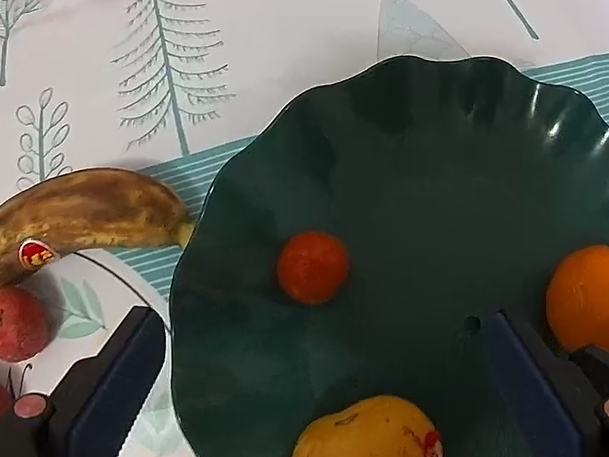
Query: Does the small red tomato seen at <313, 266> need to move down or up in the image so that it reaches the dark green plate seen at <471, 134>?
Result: up
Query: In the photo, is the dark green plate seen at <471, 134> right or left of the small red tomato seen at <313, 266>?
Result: right
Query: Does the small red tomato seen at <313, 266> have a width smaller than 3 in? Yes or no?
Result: Yes
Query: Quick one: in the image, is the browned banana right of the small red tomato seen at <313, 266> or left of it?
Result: left
